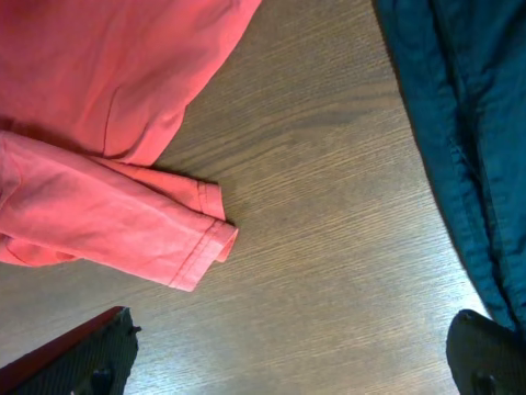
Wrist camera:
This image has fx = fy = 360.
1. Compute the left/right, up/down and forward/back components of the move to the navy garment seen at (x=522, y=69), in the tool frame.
It's 0.152 metres to the right, 0.051 metres up and 0.178 metres forward in the gripper's frame.
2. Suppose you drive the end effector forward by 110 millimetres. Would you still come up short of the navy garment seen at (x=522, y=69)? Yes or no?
yes
